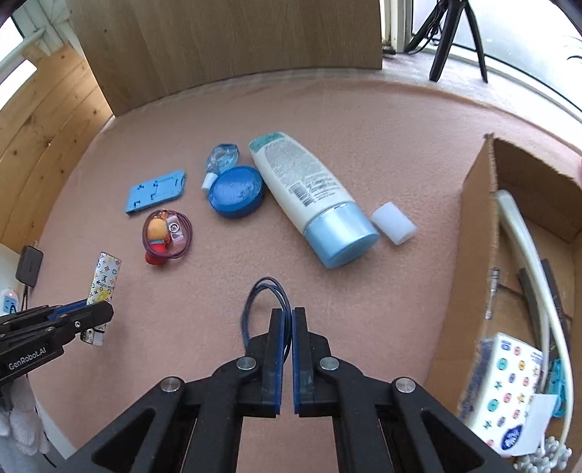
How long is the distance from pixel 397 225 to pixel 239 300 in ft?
0.435

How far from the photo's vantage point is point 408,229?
167mm

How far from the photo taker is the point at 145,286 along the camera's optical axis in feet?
0.656

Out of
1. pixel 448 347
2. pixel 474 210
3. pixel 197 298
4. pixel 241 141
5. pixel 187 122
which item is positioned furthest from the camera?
pixel 187 122

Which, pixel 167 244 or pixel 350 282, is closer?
pixel 350 282

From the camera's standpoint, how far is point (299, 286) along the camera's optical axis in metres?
0.176

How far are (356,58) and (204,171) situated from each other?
290mm

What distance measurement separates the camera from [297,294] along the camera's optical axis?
0.569 ft

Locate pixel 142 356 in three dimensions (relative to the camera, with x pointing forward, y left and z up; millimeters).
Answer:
(169, 134, -105)

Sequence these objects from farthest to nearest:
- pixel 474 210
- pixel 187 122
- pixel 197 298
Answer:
pixel 187 122, pixel 197 298, pixel 474 210

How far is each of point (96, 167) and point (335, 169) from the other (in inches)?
16.60

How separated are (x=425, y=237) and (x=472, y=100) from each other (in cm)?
27.5

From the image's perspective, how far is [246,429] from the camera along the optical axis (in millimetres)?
133

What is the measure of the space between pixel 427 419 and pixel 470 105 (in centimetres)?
38.0

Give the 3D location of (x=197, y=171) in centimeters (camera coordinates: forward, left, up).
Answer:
(25.3, 10.4, 7.4)

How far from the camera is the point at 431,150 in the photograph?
8.34 inches

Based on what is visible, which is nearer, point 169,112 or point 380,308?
point 380,308

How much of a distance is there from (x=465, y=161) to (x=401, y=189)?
0.095m

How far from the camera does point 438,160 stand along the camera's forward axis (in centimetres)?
20.5

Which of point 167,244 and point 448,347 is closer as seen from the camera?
point 448,347

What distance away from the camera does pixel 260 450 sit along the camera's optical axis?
12.4cm

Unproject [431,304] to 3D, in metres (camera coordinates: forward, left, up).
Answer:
(0.151, -0.102, -0.048)

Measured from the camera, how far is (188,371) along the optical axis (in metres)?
0.159
